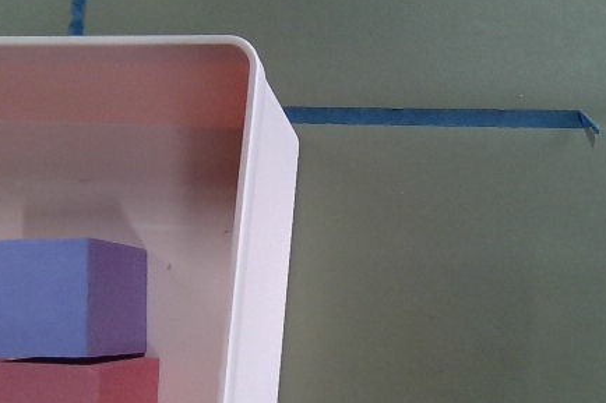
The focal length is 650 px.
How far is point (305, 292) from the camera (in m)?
0.369
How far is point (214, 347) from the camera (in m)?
0.373
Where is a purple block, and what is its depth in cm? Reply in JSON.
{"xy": [57, 299], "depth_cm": 32.3}
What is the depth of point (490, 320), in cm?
35.3
